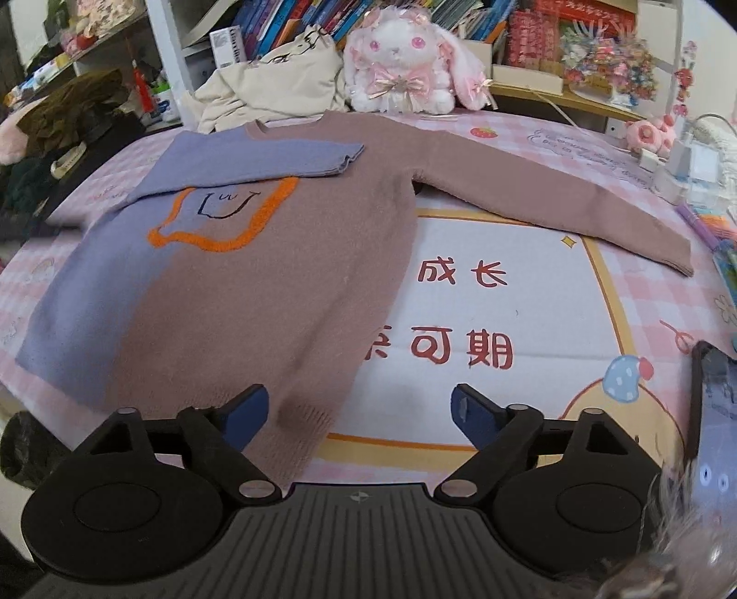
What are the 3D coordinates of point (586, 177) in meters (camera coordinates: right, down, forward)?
(0.267, -0.151, 0.314)

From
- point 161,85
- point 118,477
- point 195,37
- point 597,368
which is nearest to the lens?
point 118,477

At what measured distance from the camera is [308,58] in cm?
46.8

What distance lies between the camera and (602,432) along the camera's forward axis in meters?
0.071

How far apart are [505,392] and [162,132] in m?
0.856

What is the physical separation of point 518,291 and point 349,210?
0.149 m

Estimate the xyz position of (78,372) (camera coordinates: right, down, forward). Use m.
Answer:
(-0.219, 0.051, 0.203)

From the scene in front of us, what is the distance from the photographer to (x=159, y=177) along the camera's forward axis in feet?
1.250

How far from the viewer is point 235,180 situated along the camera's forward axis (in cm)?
34.0

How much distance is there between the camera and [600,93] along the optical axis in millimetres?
406

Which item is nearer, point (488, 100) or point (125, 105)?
point (488, 100)

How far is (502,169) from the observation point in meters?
0.319

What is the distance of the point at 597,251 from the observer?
236 mm

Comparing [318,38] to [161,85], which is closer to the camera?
[318,38]

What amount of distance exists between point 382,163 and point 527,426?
0.309 m

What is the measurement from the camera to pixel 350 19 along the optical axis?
449 mm

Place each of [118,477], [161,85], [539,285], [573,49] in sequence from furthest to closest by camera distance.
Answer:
[161,85] > [573,49] > [539,285] > [118,477]

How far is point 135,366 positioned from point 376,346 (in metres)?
0.165

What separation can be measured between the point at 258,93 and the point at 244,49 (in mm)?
164

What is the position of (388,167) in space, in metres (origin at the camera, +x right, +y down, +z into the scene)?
(0.032, -0.139, 0.323)

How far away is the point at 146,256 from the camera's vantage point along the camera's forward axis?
0.911ft

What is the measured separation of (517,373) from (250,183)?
0.309m

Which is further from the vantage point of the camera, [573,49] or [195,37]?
[195,37]
